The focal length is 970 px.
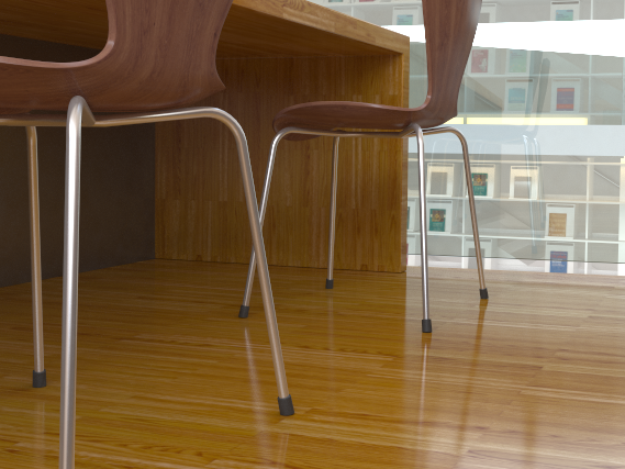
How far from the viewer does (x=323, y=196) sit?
255cm

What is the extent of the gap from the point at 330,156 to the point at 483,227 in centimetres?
44

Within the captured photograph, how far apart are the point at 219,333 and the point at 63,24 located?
29.0 inches

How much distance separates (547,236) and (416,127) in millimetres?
860

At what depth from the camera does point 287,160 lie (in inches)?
102

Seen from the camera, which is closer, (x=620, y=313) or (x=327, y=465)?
(x=327, y=465)

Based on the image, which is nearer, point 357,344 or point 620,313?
point 357,344

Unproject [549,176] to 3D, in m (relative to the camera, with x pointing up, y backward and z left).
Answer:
(0.15, -2.46, -0.61)

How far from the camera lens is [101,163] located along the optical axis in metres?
2.53

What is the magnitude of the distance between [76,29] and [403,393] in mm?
1167

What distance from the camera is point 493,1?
2.47 meters

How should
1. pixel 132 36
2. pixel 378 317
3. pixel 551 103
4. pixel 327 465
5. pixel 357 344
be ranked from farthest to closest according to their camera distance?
1. pixel 551 103
2. pixel 378 317
3. pixel 357 344
4. pixel 327 465
5. pixel 132 36

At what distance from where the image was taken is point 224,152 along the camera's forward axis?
2.66m

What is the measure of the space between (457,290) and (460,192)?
431 millimetres

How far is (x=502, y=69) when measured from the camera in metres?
2.48

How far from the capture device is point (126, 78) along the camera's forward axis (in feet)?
3.08

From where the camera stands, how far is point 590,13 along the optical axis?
239cm

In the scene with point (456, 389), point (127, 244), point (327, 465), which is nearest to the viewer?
point (327, 465)

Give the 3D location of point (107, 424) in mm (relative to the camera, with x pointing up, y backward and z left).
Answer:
(-218, -1158, 234)

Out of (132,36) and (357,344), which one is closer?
(132,36)

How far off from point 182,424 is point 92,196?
1446 millimetres

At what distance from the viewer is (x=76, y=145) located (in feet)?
2.79

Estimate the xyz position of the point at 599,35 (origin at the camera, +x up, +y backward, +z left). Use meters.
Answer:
(0.50, -2.39, -0.72)
